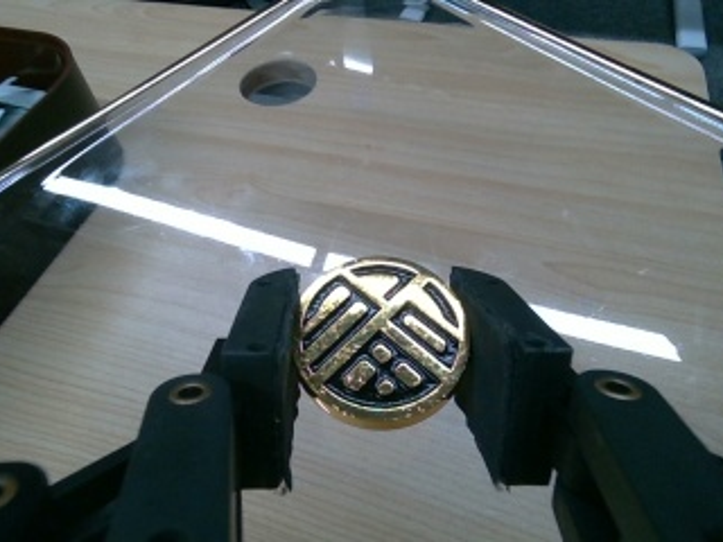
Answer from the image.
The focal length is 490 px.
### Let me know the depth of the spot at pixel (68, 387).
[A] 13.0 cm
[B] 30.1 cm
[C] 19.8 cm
[C]

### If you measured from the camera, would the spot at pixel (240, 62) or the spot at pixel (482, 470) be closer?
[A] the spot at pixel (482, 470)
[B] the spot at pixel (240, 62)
[A]

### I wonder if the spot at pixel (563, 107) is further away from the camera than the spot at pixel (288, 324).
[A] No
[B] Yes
[B]

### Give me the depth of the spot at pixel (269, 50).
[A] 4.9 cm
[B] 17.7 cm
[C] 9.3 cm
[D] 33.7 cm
[D]

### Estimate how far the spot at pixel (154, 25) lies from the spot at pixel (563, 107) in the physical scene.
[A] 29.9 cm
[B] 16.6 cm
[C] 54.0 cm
[A]

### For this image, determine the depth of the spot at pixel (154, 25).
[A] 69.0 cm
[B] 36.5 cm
[B]

